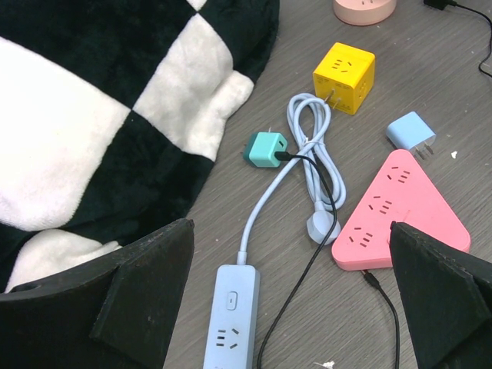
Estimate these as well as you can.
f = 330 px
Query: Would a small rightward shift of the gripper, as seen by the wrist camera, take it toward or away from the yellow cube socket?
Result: toward
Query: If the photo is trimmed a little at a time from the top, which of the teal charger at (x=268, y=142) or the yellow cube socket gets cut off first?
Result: the yellow cube socket
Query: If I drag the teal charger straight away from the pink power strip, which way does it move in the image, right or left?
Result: left
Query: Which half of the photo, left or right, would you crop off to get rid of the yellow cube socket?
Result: right
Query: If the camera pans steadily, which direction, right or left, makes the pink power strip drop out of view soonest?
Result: left
